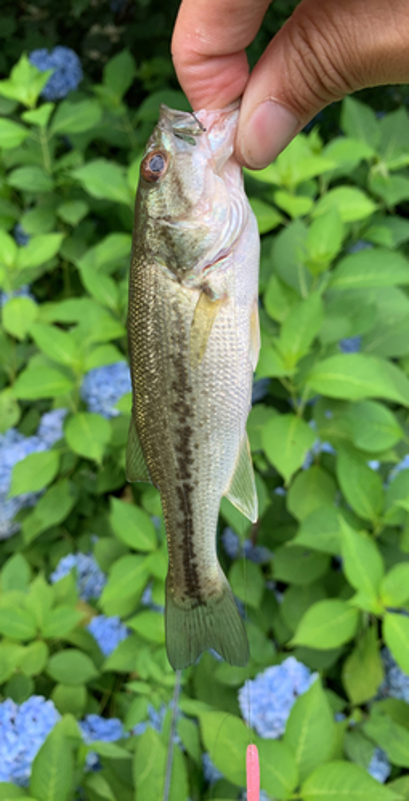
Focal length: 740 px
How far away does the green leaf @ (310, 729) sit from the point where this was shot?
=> About 902 mm.
